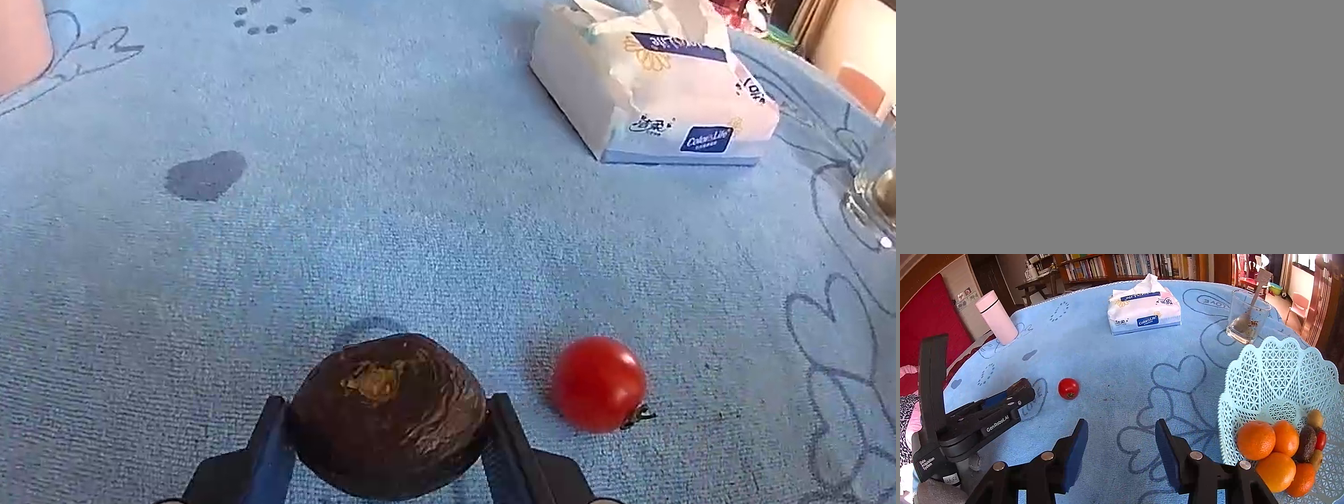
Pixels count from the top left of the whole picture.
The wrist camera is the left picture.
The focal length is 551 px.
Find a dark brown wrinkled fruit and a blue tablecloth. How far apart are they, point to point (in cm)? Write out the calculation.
Dark brown wrinkled fruit: at (391, 416), depth ≈ 10.9 cm
Blue tablecloth: at (395, 142), depth ≈ 23.3 cm
Difference across the image ≈ 8.4 cm
Depth difference = 23.3 - 10.9 = 12.4 cm
Distance = √(difference across the image² + depth difference²) = √(8.4² + 12.4²) = 15.0 cm
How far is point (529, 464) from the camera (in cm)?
9.2
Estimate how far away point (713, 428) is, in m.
0.157
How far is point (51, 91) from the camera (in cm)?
24.6
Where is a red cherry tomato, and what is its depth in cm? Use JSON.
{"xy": [599, 381], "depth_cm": 14.5}
